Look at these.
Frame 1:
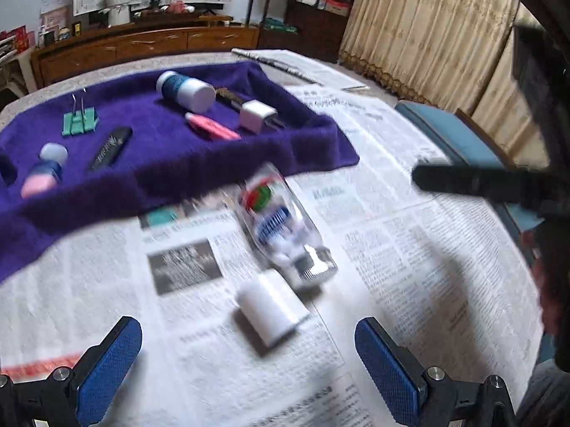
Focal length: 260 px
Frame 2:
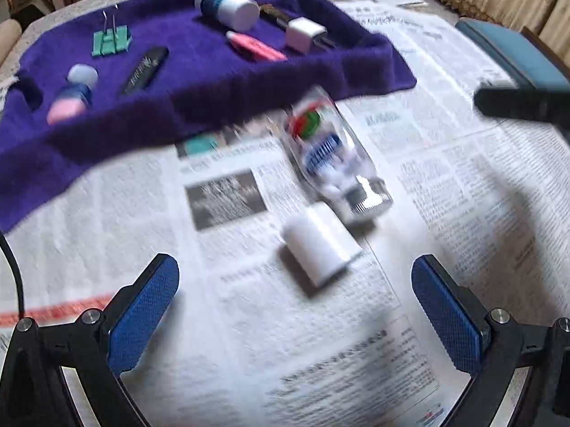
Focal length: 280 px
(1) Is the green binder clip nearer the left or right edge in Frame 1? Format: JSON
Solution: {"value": "left"}
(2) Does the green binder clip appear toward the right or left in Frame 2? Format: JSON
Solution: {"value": "left"}
